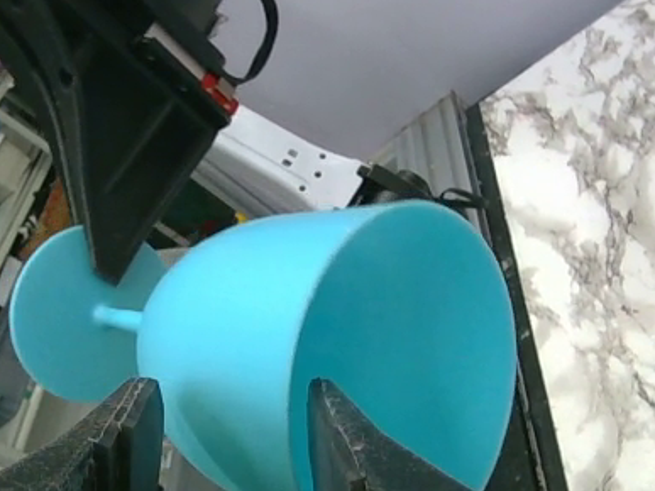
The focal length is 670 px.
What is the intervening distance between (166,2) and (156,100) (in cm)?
3.8

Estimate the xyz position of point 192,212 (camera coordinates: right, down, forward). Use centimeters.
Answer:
(-57.4, -13.8, 278.3)

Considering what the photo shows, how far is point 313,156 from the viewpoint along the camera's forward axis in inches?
23.65

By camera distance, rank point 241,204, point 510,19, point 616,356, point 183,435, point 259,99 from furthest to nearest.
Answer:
point 241,204, point 259,99, point 510,19, point 616,356, point 183,435

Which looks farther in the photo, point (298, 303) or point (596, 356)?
point (596, 356)

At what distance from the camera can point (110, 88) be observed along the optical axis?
269mm

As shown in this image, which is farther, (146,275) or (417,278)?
(146,275)

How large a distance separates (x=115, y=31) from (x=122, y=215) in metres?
0.07

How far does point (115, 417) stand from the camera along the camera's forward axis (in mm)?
107

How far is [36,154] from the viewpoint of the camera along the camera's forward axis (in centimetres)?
262.9

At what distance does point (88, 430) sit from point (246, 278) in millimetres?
59

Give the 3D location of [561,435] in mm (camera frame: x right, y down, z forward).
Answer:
(173, 142, 501)

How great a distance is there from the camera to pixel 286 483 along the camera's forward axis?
0.429ft

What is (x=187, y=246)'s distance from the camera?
115.42 inches

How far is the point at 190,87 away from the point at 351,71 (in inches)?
23.86

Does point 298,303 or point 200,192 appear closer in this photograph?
point 298,303

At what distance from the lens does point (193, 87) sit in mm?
276

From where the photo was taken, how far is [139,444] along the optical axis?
0.361ft

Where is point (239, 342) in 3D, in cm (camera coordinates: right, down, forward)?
(-1.9, 2.1, 14.2)

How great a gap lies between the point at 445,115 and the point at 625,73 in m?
0.23

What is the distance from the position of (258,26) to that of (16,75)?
22.34 inches

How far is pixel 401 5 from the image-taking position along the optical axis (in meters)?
0.80

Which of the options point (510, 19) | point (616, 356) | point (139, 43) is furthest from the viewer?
point (510, 19)
